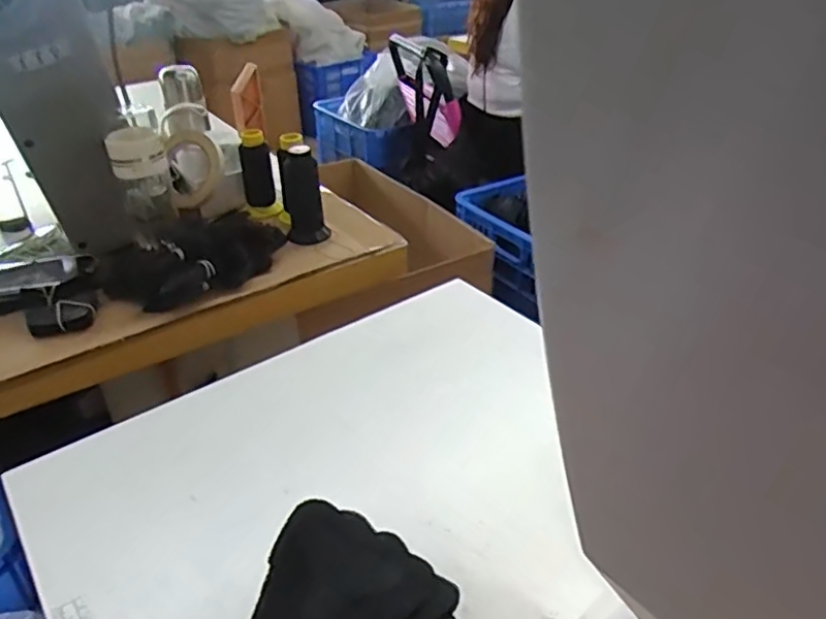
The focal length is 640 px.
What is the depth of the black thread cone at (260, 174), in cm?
90.1
